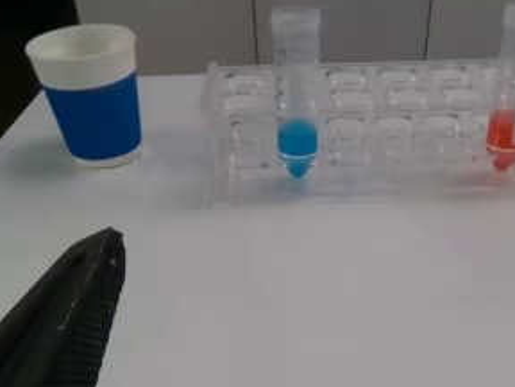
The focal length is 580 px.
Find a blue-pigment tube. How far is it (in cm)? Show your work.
Location: (295, 113)
Endpoints: (295, 8), (295, 178)
Size in pixels = 178 - 8 = 170 px
Physical size ≈ 11.1 cm
Depth = focal length * physical size / size in pixels = 580 * 11.1 / 170 = 37.9 cm
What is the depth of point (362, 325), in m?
0.321
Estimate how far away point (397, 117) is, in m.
0.390
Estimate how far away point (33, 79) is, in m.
2.605
